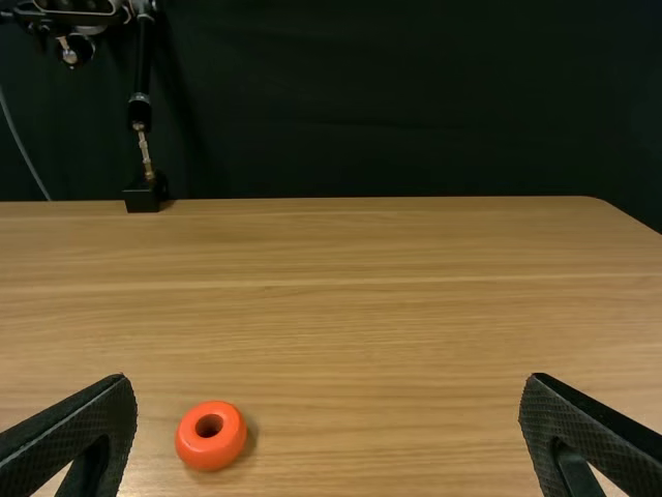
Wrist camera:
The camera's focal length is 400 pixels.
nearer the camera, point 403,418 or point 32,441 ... Point 32,441
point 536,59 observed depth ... 609 mm
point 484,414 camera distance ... 281 mm
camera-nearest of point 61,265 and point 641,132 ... Point 61,265
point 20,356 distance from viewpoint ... 329 mm
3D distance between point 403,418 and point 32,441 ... 252 mm
